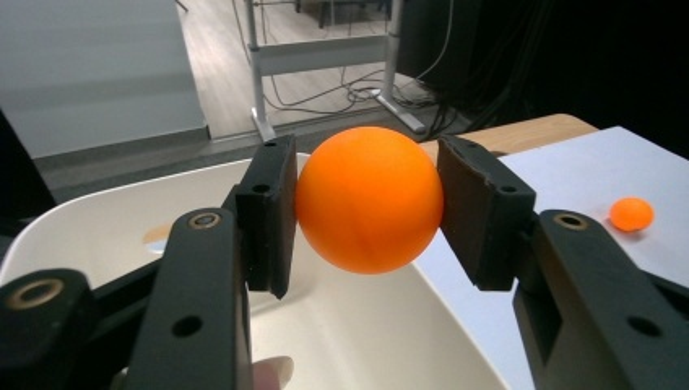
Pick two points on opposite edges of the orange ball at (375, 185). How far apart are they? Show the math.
Actual size ≈ 4.4 cm
Edge pixels: (336, 265), (401, 136)
Size in the image = √((401 - 336)² + (265 - 136)²) = 144 px
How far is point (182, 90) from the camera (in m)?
1.626
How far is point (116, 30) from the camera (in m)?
1.380
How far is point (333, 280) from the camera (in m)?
0.299
